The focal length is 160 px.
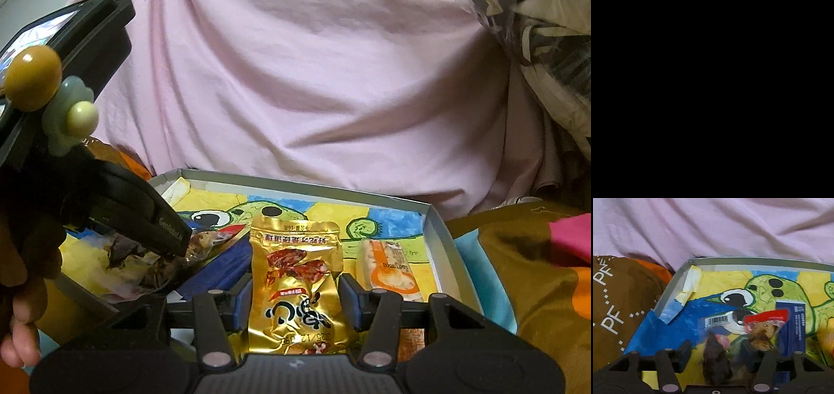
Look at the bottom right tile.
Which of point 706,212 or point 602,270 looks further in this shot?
point 706,212

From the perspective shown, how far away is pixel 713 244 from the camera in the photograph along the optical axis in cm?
26.6

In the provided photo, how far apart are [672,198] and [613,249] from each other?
17.5 centimetres

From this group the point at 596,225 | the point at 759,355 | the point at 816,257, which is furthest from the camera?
the point at 596,225

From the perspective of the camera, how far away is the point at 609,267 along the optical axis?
0.197 metres

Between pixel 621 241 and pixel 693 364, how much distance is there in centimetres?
28.6

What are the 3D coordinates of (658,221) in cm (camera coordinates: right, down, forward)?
(-10.1, -13.7, 25.1)

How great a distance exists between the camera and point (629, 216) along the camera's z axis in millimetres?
246

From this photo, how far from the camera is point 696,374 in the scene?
0.516ft

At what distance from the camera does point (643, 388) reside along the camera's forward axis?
0.054 meters

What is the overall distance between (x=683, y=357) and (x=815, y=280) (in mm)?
250

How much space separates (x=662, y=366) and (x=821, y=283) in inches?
10.70

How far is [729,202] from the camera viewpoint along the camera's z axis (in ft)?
0.760

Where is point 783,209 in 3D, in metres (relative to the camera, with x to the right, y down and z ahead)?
(0.117, -0.151, 0.218)

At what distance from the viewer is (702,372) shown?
15.8cm

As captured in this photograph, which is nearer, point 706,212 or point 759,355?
point 759,355

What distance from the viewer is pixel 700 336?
0.646 feet

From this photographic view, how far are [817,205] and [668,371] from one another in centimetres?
31.0

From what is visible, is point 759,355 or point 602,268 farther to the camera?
point 602,268

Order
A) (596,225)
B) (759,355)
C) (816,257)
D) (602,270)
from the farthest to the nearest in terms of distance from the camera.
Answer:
(596,225) > (816,257) > (602,270) > (759,355)

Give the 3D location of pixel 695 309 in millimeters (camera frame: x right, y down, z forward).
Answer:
(-27, 20, 233)

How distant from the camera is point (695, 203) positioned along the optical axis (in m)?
0.240

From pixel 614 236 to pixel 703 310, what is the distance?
0.260 meters
